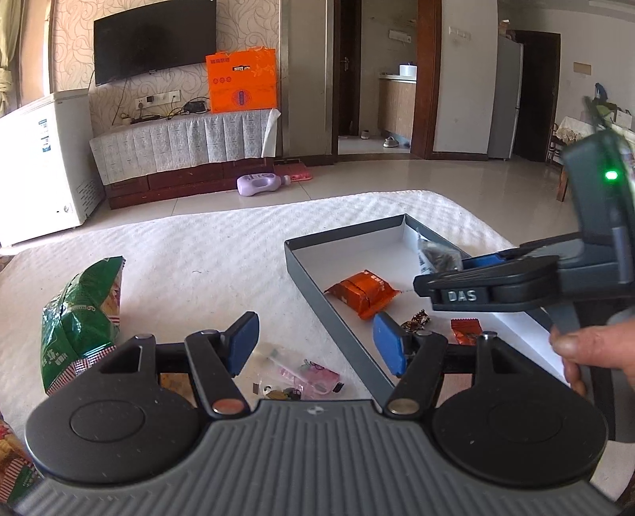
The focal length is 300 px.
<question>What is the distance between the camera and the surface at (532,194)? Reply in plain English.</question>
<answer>Along the camera's viewing axis, the surface at (532,194) is 2.09m out.</answer>
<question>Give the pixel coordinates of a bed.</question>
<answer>(198,253)</answer>
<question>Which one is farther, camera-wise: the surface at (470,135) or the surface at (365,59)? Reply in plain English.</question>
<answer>Of the surface at (470,135) and the surface at (365,59), the one farther from the camera is the surface at (365,59).</answer>
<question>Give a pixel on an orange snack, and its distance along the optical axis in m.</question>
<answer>(362,293), 0.28m</answer>
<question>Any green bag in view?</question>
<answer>yes</answer>
